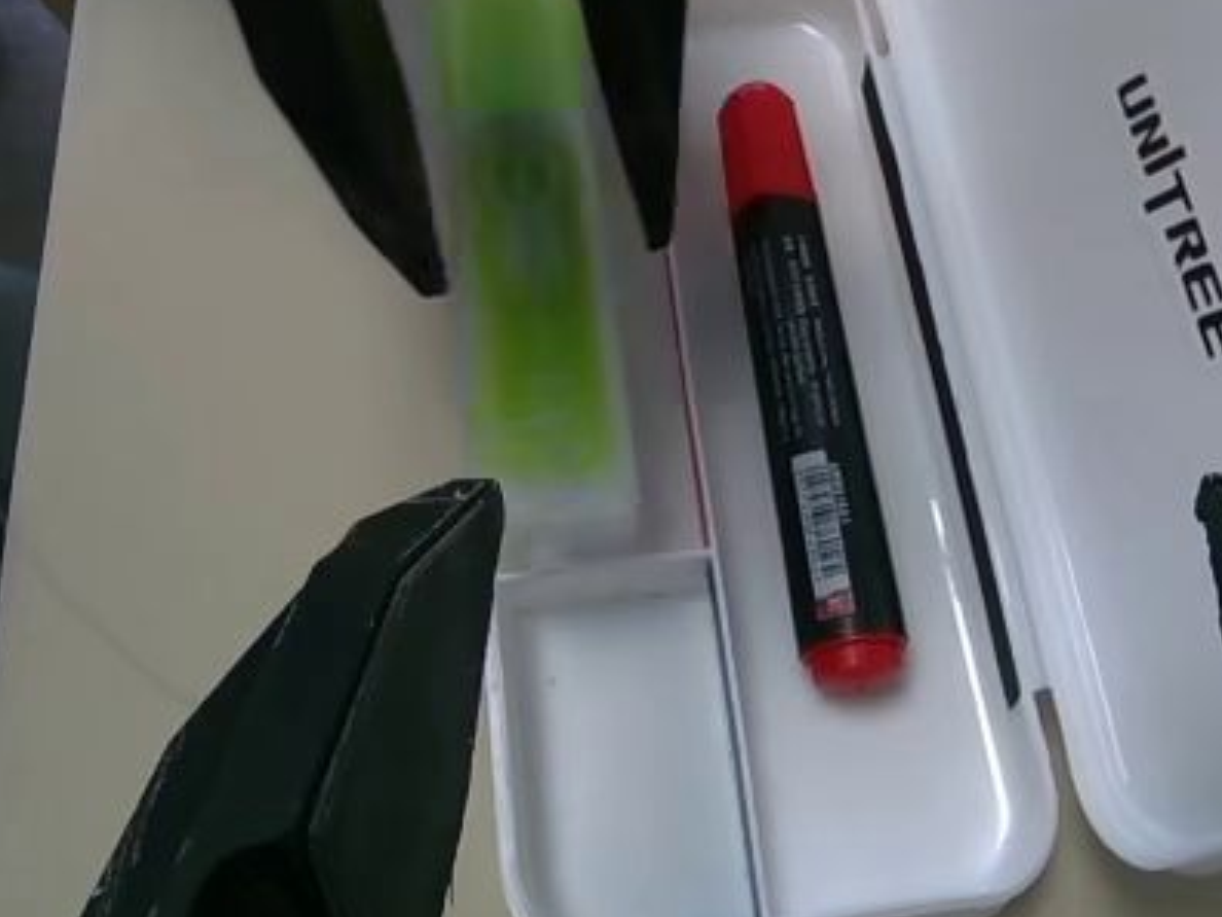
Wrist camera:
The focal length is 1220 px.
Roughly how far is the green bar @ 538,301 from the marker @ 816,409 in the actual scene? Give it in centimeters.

Looks like 5.1 cm.

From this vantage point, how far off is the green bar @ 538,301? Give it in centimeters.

Roughly 20.0 cm from the viewpoint.

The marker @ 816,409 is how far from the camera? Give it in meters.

Estimated at 0.213 m.

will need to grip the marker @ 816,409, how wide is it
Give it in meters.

That'd be about 0.017 m.

